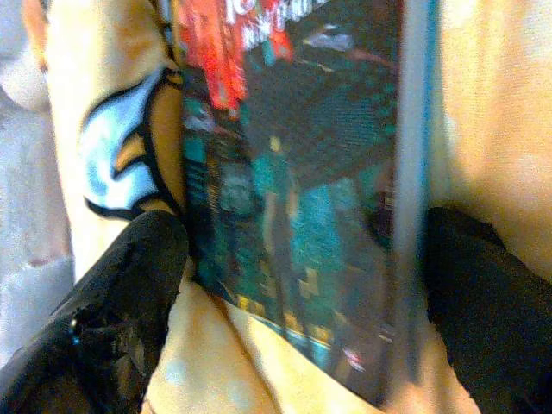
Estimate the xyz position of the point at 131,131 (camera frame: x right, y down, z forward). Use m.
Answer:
(-0.077, -0.039, 0.186)

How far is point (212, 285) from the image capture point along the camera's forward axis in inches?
6.99

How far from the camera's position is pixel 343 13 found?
92 mm

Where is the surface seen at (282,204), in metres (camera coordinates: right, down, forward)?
(0.002, 0.000, 0.128)

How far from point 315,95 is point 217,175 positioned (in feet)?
0.254

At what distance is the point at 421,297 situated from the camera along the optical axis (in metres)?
0.093

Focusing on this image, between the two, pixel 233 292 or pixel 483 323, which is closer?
pixel 483 323

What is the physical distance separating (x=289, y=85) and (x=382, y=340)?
8.3 centimetres

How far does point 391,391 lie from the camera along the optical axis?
0.096 meters

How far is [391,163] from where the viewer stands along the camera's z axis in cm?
8.9

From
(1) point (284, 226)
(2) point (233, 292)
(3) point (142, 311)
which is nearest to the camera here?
(3) point (142, 311)

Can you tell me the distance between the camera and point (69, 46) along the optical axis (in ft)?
0.653

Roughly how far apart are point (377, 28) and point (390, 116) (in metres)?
0.022

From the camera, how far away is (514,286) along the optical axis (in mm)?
67

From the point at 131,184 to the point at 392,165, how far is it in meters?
0.139

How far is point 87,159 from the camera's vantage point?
0.191 m

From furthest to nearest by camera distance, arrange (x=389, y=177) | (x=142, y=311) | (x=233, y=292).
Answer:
(x=233, y=292) > (x=389, y=177) > (x=142, y=311)

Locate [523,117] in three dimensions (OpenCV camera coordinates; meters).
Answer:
(0.056, -0.020, 0.079)

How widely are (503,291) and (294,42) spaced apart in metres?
0.089

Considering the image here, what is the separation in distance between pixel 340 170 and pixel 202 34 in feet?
0.384

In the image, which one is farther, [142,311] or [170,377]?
[170,377]

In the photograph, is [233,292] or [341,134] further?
[233,292]

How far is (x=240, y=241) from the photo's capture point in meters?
0.156
